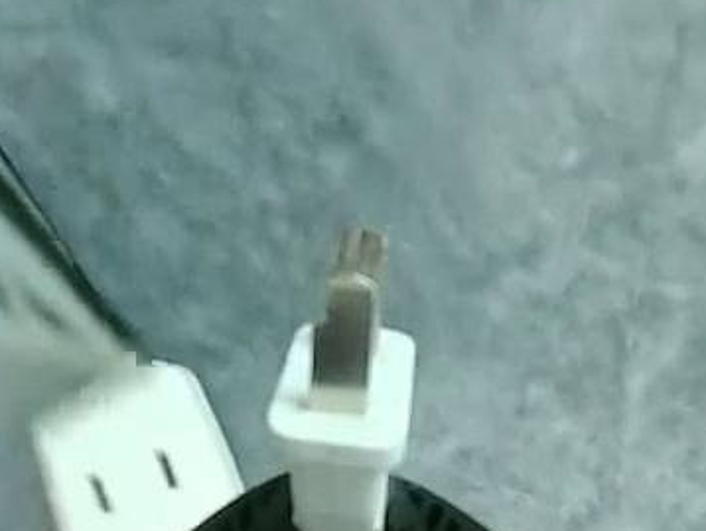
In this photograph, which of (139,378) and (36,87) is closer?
(139,378)

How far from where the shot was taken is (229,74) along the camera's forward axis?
0.586 ft

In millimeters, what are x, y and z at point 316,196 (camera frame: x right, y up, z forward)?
(-7, 13, 176)

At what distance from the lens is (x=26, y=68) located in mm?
178

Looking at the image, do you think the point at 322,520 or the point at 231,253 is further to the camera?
the point at 231,253

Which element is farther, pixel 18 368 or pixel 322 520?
pixel 18 368

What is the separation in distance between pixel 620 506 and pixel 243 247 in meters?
0.089

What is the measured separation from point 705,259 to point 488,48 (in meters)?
0.061

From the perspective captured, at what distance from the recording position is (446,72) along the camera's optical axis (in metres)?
0.180

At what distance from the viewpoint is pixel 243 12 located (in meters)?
0.180

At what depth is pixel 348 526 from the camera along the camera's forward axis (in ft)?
0.355

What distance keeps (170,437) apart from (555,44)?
4.22 inches

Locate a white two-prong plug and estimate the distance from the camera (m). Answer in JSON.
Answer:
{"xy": [342, 391], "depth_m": 0.092}

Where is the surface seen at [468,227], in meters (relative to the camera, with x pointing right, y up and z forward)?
(0.023, 0.007, 0.176)

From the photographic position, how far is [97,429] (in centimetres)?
15.3

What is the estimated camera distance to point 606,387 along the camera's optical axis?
0.172m

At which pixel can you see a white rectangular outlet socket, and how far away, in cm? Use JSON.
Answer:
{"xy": [133, 480], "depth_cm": 15.1}

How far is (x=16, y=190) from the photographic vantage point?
0.174m
